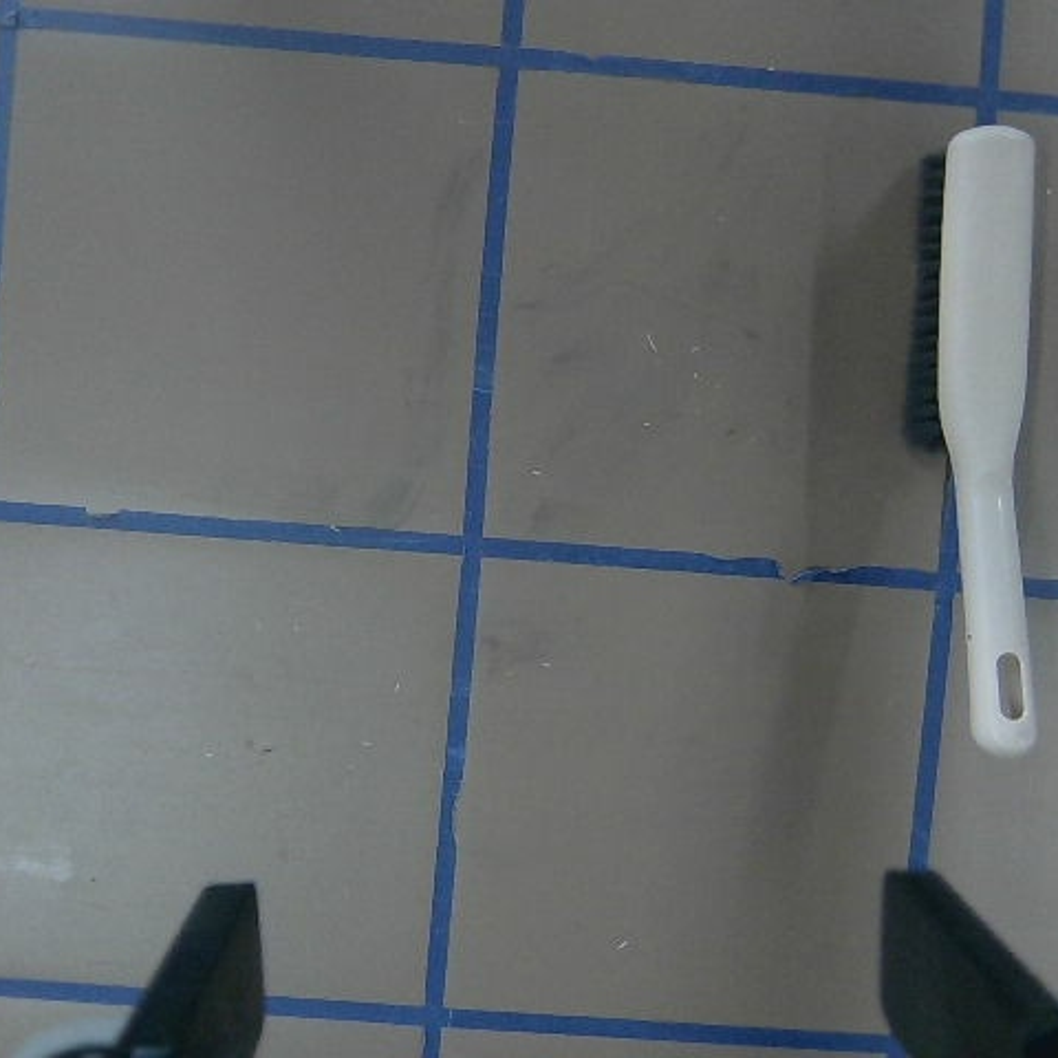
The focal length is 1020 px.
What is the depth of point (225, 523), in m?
0.500
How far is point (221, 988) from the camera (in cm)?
12.5
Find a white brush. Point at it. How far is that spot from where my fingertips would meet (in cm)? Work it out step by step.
Where the fingertips would meet: pixel (563, 900), depth ≈ 16.0 cm
White brush: pixel (990, 199), depth ≈ 44.7 cm
Forward = object depth − fingertip depth = 44.7 − 16.0 = 28.7 cm
Right of the fingertips ≈ 20.9 cm
Down from the fingertips ≈ -20.4 cm
Straight-line distance = √(forward² + right² + down²) = √(28.7² + 20.9² + (-20.4)²) = 40.9 cm
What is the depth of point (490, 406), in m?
0.500
